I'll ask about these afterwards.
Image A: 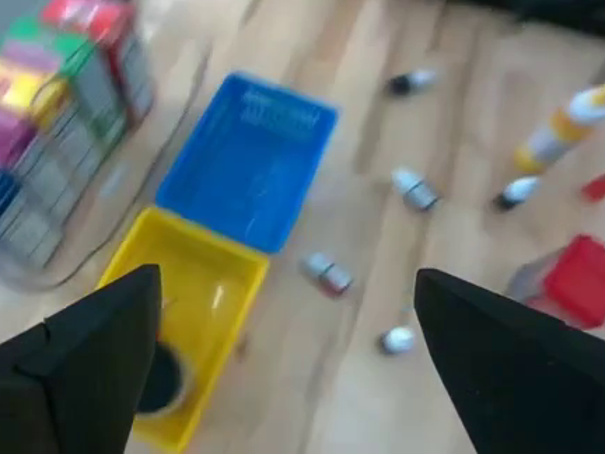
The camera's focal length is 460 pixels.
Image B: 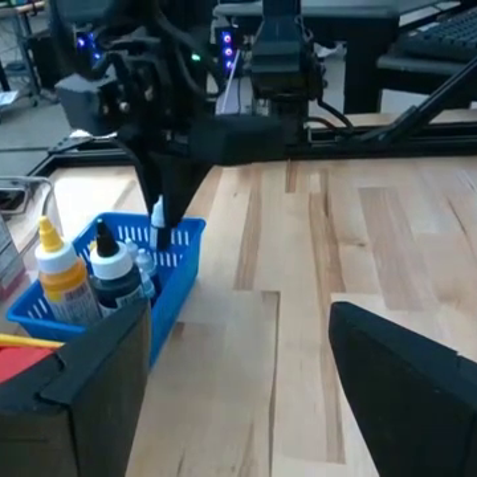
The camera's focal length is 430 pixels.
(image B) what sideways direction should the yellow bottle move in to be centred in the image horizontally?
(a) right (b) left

a

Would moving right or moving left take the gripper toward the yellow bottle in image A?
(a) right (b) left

a

